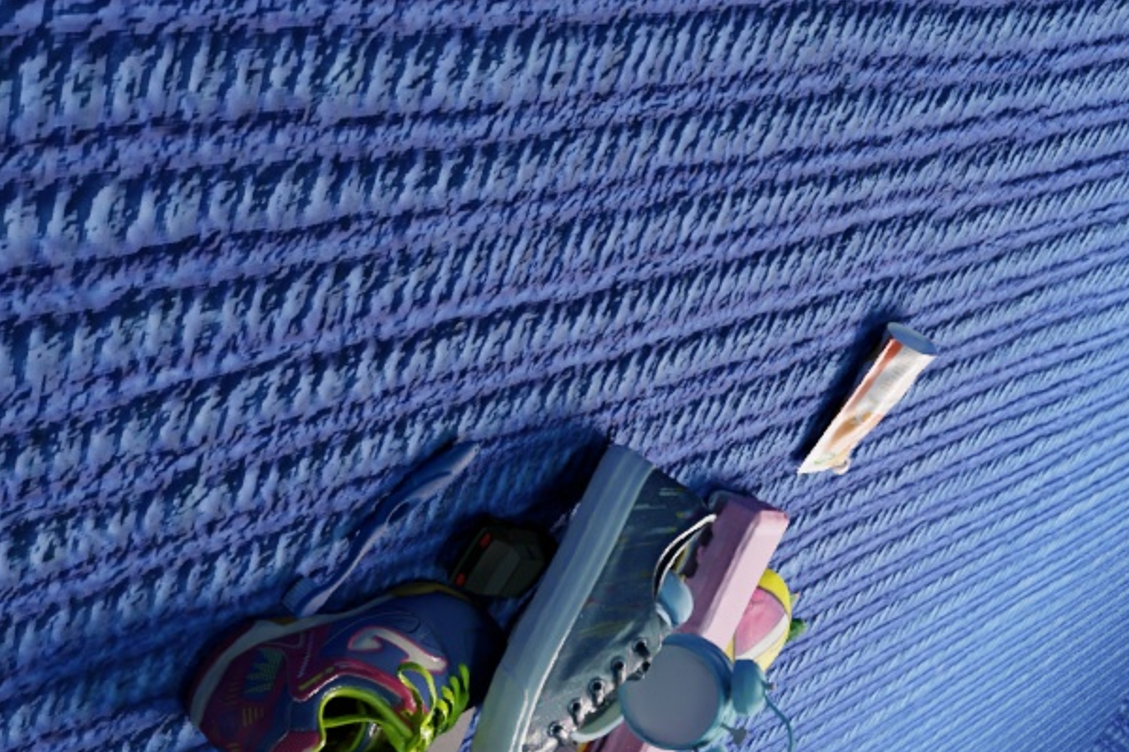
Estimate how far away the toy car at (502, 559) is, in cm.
97.8
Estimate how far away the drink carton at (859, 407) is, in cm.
124.7
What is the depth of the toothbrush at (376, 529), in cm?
87.5
